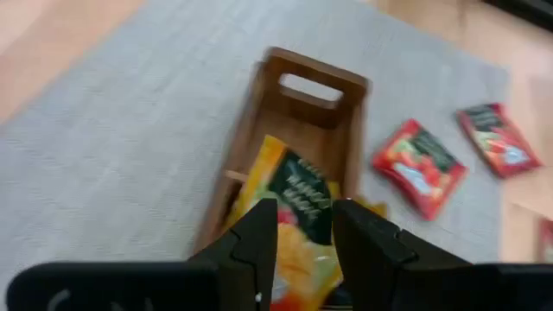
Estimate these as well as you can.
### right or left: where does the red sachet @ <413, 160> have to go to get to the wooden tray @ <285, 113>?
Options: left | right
left

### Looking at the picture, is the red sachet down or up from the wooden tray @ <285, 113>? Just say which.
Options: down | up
down

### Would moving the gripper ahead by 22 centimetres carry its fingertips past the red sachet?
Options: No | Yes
Yes

